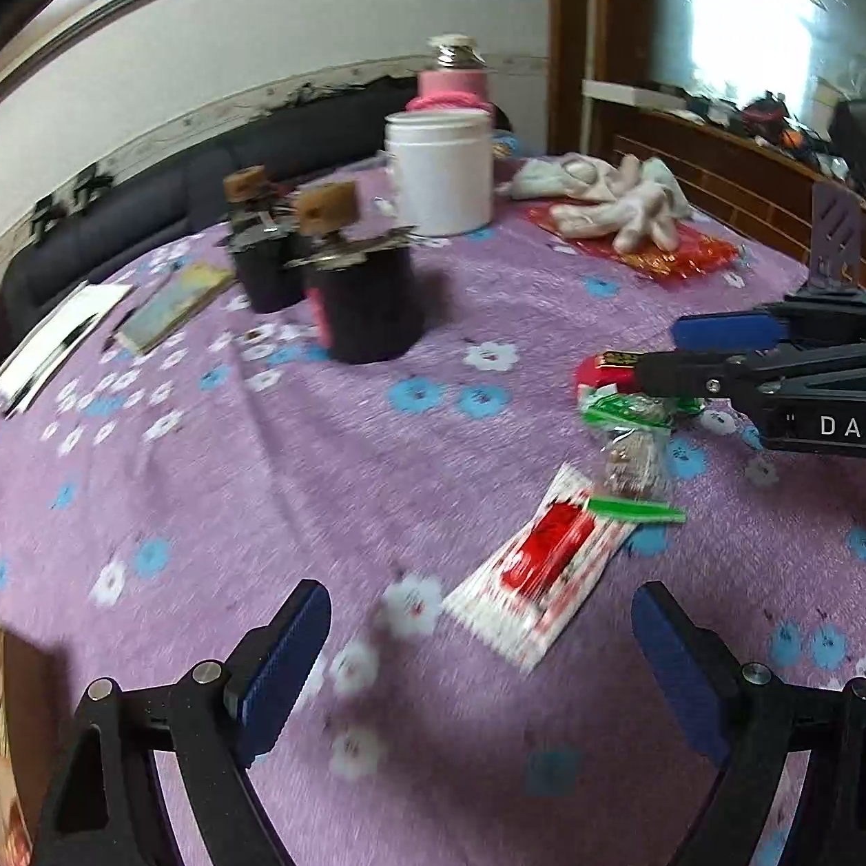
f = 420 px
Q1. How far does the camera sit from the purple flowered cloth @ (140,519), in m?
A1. roughly 0.156 m

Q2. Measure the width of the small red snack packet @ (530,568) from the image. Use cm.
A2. roughly 1.7 cm

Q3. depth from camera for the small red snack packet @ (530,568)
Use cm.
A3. roughly 14.0 cm

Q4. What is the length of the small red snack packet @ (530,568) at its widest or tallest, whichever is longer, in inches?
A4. roughly 1.5 in

